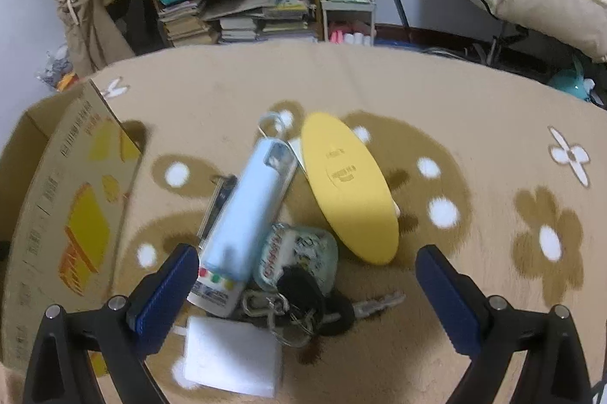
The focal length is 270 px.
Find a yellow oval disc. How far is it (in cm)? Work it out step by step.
Position in the image: (350, 186)
Endpoints: (318, 204), (381, 172)
Apparent size = √((381 - 318)² + (204 - 172)²) = 71 px
True size ≈ 5.4 cm
Depth = focal length × true size / apparent size = 270 × 5.4 / 71 = 20.5 cm
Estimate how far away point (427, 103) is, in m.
0.267
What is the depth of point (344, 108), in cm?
26.8
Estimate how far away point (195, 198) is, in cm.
22.1
